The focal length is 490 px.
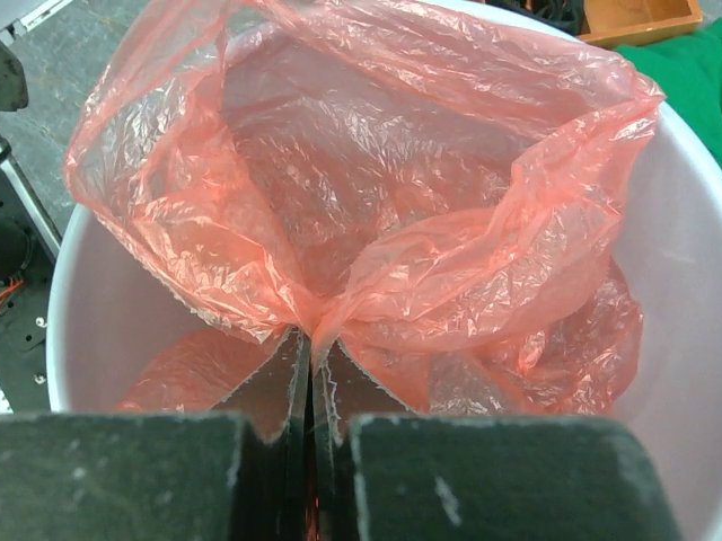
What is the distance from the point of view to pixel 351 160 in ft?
0.662

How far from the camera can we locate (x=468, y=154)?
19.9 centimetres

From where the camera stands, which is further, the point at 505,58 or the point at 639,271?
the point at 639,271

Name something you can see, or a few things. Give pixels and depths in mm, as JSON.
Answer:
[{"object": "bag", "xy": [319, 311], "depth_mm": 134}]

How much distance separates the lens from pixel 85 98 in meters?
0.493

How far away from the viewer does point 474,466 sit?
0.103 feet

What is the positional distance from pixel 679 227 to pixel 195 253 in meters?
0.171

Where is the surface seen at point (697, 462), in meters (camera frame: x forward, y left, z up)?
(0.166, -0.108, -0.062)

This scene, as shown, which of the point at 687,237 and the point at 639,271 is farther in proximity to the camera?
the point at 639,271

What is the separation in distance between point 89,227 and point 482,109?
0.156m

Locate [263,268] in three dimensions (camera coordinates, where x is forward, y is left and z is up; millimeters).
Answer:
(141, 29, 1)

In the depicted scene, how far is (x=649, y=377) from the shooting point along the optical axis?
204mm

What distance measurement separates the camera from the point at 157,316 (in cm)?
20.8

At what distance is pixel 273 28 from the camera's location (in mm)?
187

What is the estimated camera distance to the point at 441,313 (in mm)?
150

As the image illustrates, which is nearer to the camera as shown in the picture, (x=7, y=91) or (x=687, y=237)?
(x=7, y=91)

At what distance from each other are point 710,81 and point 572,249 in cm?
34.3

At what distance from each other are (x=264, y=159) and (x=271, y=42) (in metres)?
0.045
